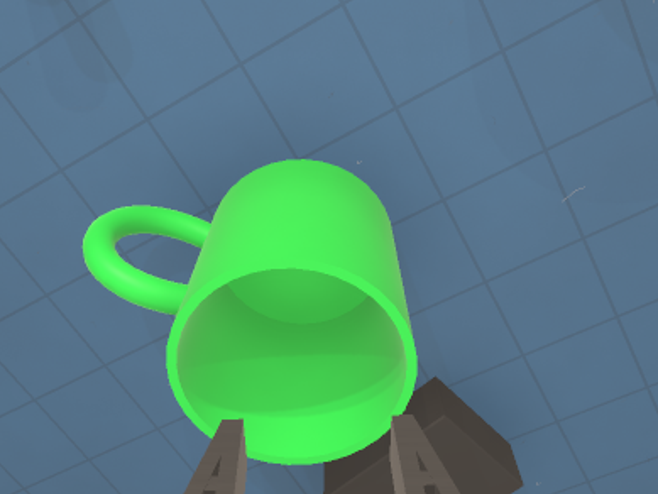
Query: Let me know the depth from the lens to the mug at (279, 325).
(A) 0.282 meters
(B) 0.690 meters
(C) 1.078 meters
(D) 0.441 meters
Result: (A)
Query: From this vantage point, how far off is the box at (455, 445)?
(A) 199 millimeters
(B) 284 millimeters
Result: (B)
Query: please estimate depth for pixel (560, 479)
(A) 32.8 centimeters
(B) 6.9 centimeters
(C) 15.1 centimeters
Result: (A)
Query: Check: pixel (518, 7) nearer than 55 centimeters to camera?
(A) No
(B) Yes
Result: (B)
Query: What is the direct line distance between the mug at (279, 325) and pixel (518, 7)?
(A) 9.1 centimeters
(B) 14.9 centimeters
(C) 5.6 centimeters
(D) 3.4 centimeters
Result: (B)
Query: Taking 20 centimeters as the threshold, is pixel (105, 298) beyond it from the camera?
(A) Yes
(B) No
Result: (A)
